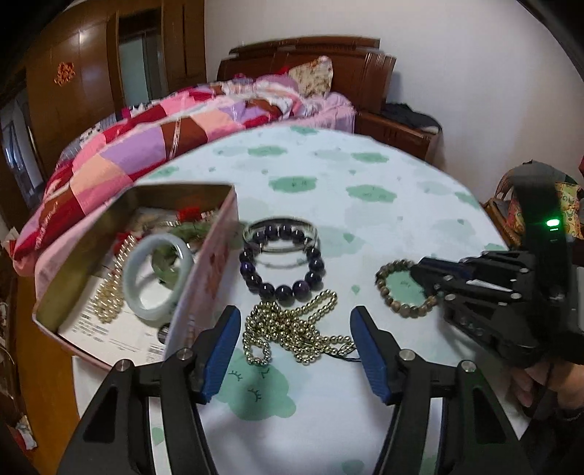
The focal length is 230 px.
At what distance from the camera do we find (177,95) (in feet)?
2.85

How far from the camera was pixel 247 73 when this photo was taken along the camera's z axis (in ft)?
5.51

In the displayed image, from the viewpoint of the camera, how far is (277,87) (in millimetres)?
1062

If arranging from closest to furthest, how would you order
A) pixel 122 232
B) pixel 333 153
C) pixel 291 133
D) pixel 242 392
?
pixel 242 392, pixel 122 232, pixel 333 153, pixel 291 133

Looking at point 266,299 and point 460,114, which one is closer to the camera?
point 266,299

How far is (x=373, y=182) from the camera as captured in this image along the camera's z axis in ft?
0.97

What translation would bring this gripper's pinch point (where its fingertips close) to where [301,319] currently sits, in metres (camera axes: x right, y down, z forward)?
(0.006, 0.015, 0.030)

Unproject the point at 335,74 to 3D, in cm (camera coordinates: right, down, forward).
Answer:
(29.5, -127.2, 122.0)

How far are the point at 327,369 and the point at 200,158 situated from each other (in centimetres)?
37.4

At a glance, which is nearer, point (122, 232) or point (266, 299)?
point (266, 299)

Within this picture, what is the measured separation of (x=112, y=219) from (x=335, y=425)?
280 mm

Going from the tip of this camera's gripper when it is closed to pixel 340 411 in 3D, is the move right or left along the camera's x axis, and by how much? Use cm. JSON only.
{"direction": "right", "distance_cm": 2.9}

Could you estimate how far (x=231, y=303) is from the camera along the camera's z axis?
0.553 ft

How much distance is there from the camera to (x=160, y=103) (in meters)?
0.79

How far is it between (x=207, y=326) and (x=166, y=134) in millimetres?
801

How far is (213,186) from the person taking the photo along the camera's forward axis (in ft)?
0.70

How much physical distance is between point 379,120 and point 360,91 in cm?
28.1

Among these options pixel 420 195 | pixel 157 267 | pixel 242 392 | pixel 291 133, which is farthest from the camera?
pixel 291 133

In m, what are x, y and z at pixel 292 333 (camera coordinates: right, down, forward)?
(-0.001, 0.057, 0.152)

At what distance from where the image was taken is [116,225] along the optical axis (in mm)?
198

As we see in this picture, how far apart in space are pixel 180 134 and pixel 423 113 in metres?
1.54

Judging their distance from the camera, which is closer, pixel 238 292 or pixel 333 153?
pixel 238 292

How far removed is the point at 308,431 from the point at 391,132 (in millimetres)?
1467

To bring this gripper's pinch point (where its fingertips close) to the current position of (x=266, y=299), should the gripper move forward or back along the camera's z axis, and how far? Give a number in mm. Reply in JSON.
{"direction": "forward", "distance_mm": 41}

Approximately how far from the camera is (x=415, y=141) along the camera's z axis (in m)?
1.07

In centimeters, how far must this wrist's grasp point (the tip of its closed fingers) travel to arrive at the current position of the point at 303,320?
3.4

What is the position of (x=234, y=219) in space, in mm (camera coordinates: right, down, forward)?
(-59, -32, 214)
